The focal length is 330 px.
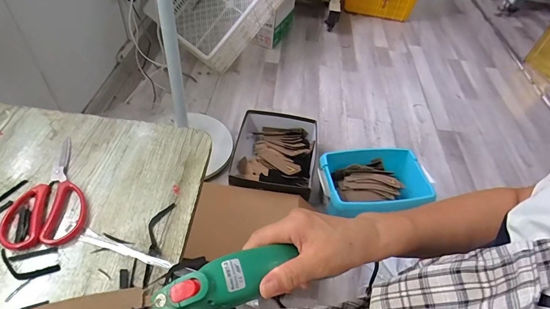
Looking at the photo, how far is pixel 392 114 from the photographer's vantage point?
1496 mm

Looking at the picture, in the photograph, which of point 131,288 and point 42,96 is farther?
point 42,96

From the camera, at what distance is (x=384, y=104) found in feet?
5.076

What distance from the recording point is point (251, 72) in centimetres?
169.9

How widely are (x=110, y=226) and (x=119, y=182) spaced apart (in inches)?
2.98

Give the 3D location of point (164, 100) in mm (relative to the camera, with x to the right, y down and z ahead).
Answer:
(-494, -241, 1484)

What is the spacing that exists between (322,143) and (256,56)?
709mm

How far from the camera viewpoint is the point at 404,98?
1.579m

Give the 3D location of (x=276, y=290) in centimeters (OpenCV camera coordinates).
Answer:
(0.1, 11.3, 27.6)

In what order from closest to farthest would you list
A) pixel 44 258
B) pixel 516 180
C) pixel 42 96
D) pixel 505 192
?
pixel 505 192 → pixel 44 258 → pixel 42 96 → pixel 516 180

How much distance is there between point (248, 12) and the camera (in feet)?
5.140

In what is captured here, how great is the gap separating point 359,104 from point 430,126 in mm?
332

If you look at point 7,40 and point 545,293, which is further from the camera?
point 7,40

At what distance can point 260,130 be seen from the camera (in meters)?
1.351

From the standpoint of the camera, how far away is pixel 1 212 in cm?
44.7

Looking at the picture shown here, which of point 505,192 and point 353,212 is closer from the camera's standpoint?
point 505,192

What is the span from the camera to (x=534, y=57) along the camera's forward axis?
207.9 centimetres

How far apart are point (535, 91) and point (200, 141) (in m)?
2.133

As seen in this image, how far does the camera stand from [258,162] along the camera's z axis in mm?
1208

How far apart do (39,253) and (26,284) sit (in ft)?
0.126

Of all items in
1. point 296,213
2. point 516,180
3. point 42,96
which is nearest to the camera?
point 296,213

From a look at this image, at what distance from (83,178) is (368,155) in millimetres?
873

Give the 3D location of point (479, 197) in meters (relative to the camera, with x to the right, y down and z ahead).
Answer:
(0.228, 0.048, 0.370)
